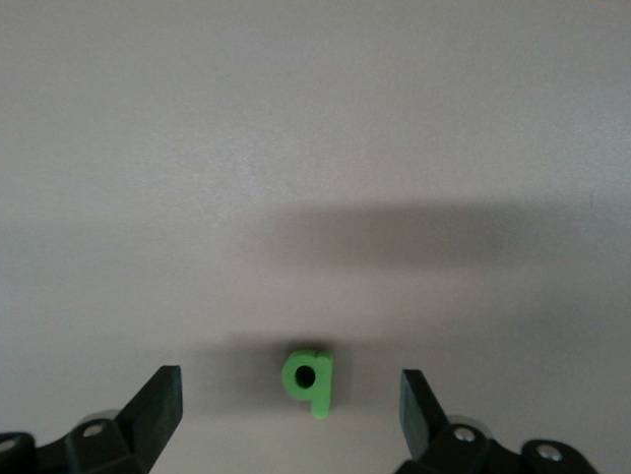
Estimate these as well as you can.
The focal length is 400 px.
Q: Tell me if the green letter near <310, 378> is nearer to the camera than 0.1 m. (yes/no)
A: No
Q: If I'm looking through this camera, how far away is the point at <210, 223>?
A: 0.198 m
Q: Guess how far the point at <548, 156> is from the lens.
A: 0.181 m
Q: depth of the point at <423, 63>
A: 0.182 m
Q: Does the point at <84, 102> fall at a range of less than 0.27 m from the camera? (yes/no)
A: Yes
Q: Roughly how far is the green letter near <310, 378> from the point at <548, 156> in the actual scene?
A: 0.157 m
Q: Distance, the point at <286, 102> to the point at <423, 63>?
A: 0.066 m
